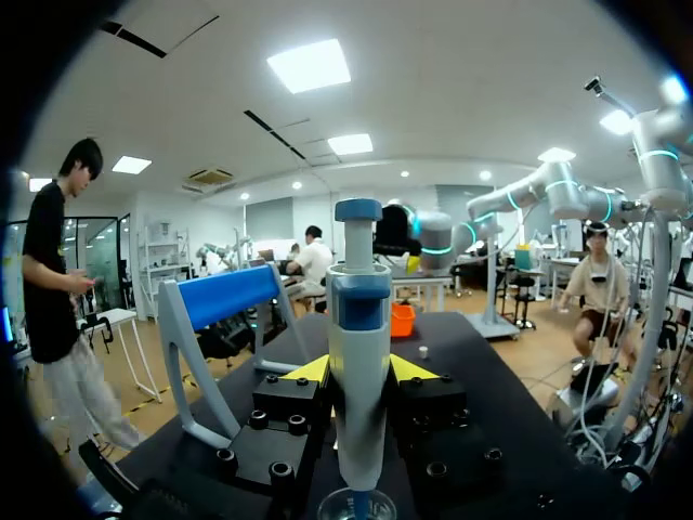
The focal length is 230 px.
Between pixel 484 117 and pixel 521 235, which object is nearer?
pixel 484 117

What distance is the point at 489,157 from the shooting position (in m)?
3.384

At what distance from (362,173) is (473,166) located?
2.247 meters

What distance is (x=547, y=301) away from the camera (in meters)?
3.113

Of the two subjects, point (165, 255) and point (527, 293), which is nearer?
point (527, 293)

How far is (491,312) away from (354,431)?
2777mm

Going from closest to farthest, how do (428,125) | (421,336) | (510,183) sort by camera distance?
1. (421,336)
2. (428,125)
3. (510,183)

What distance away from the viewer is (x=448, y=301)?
3982mm

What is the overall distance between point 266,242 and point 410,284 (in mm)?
4952

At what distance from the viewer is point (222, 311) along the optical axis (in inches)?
11.71

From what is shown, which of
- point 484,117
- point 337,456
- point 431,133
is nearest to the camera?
point 337,456

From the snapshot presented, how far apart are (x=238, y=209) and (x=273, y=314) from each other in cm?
469.3

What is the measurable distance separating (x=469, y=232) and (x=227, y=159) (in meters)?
3.686

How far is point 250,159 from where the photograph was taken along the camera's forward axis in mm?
3180

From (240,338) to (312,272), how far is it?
1505 millimetres

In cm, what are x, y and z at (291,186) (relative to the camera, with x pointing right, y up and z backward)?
(-145.5, 187.8, -478.1)

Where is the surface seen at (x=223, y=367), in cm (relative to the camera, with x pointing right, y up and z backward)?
(-126.6, -92.5, -178.3)

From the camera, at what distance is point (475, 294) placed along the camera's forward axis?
4.348 metres

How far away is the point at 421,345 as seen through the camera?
25.20 inches

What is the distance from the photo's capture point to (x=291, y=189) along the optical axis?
16.352 ft

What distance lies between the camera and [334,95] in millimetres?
1868

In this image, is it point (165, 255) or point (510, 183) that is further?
point (510, 183)

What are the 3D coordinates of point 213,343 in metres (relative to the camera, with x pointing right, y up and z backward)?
(-0.899, -0.462, -1.194)
